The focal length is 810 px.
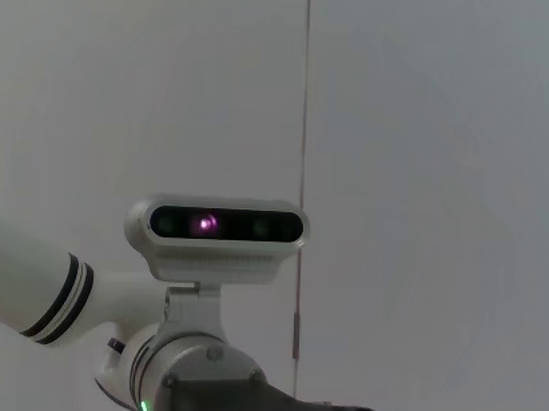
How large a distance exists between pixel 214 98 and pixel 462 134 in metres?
0.229

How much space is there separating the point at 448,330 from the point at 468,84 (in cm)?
22.6

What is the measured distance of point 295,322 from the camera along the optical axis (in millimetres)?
734

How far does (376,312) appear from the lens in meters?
0.742

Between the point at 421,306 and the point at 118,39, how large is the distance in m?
0.364

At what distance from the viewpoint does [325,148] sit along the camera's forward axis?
2.407 feet

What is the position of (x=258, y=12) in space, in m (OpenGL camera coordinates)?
(-0.014, 0.171, -0.723)

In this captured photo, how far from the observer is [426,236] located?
0.744 metres

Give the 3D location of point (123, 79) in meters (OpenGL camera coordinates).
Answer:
(-0.133, 0.111, -0.716)

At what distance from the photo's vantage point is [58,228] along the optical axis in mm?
711

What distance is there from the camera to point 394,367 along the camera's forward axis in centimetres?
74.5

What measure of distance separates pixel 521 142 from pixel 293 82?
8.57 inches

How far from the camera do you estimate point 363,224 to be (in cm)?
73.8

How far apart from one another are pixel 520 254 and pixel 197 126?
0.320 metres

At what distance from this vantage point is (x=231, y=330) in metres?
0.727

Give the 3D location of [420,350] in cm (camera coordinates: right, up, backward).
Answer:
(13.4, -13.4, -74.6)

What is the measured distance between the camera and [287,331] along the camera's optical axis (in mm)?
732

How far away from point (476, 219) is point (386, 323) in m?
0.127
